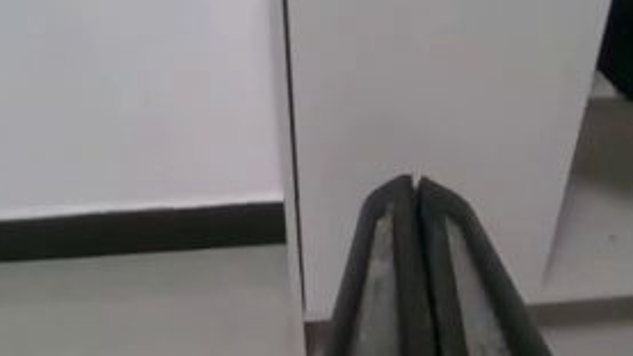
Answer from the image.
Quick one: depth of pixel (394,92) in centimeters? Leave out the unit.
55.4
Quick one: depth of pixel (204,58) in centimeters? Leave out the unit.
82.3
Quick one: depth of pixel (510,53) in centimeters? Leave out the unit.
54.6
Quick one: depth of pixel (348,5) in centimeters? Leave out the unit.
50.7
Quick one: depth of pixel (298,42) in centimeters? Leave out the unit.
51.7
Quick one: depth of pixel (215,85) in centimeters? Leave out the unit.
84.5
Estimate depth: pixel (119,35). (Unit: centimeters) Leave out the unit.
80.1
